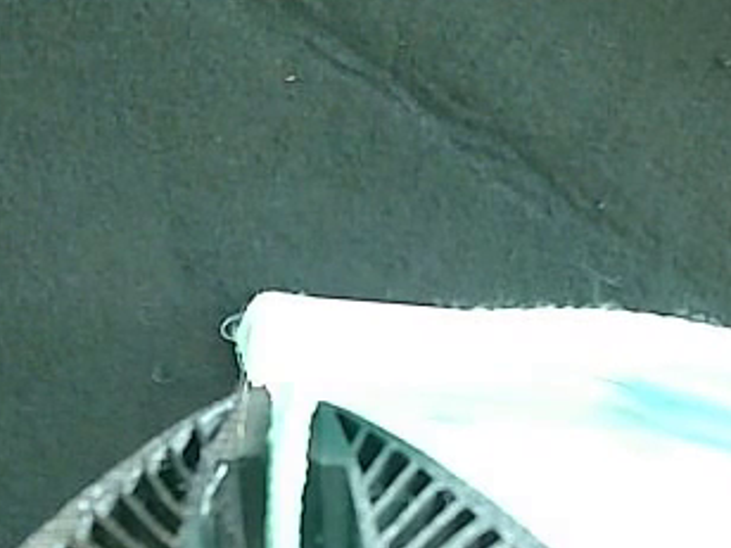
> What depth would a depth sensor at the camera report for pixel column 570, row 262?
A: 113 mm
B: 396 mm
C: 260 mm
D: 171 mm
C
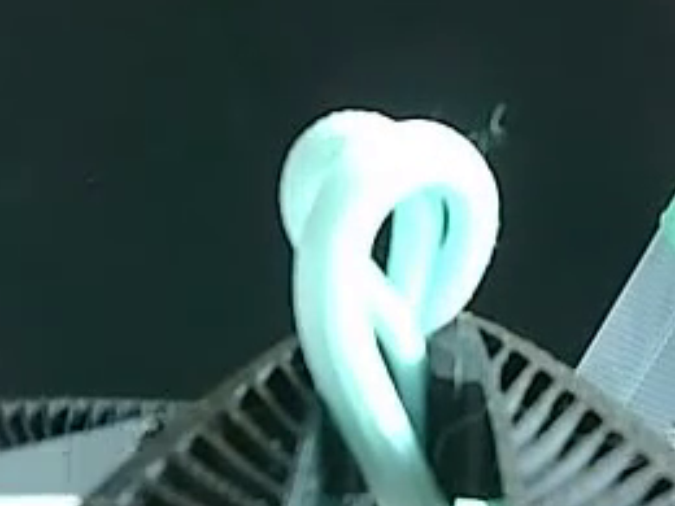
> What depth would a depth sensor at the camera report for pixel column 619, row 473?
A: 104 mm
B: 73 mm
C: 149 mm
A
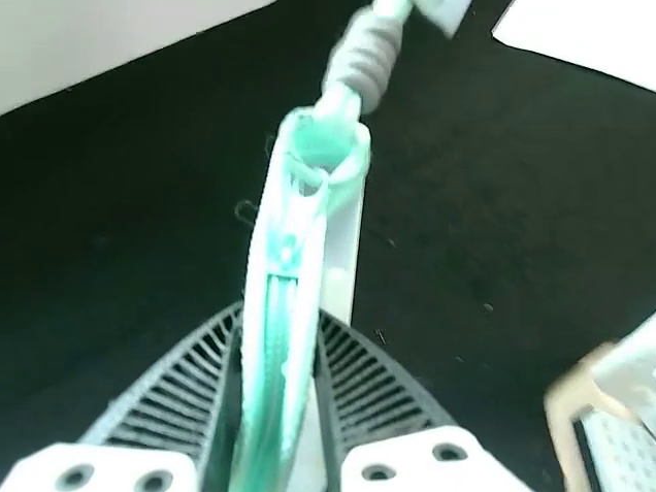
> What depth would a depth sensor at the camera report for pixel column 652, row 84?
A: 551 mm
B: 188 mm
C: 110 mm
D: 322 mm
D
